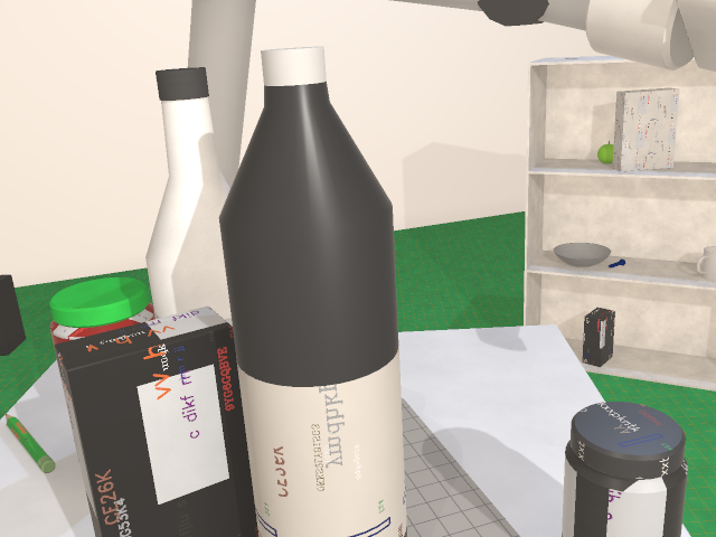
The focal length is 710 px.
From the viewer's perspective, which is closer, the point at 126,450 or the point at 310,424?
the point at 310,424

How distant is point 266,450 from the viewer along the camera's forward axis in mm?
366

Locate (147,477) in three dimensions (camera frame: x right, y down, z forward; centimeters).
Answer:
(-11.6, 11.5, 39.0)

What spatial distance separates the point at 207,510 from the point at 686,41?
0.411 metres

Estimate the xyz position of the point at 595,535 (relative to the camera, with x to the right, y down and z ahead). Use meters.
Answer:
(0.130, 0.146, 0.387)

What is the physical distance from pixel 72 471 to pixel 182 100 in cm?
32.0

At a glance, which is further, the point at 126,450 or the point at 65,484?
the point at 65,484

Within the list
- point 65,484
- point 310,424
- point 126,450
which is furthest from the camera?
point 65,484

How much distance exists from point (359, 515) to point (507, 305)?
250.5 centimetres

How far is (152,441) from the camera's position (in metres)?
0.387

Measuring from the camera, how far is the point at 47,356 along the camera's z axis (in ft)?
8.560

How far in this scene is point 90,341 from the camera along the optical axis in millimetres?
385

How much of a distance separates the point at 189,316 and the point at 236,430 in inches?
2.84

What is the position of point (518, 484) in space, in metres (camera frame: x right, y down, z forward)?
(0.116, 0.156, 0.511)

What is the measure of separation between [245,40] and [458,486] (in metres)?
0.357

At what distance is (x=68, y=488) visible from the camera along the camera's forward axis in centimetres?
53.9

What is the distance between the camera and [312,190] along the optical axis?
322 millimetres

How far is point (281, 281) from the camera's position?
0.327 m

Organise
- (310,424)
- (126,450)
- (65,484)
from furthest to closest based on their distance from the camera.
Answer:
1. (65,484)
2. (126,450)
3. (310,424)

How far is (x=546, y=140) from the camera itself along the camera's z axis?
7.525 ft

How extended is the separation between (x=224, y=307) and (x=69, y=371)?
0.364ft

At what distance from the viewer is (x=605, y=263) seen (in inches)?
88.57

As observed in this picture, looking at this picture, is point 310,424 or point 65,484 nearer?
point 310,424
